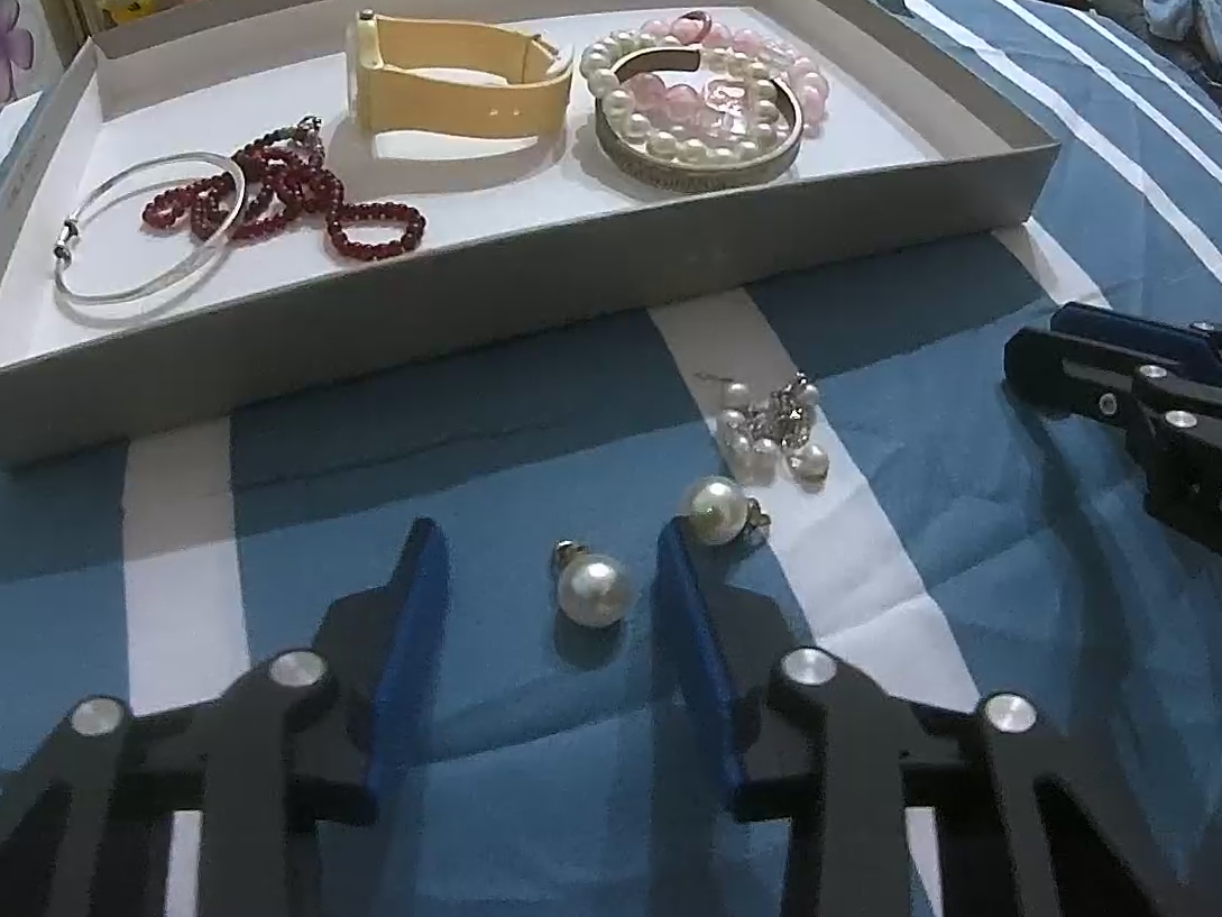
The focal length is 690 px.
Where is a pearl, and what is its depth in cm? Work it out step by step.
Pixel: (597, 593)
Edges: (557, 584), (634, 587)
Span in the image = √((634 - 557)² + (587 - 584)²) = 77 px
Actual span ≈ 1.4 cm
Distance = focal length × actual span / span in the image = 690 × 1.4 / 77 = 12.5 cm
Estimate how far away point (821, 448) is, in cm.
14.2
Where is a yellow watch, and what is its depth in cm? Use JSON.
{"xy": [385, 76], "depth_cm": 19.0}
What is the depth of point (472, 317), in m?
0.15
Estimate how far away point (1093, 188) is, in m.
0.22
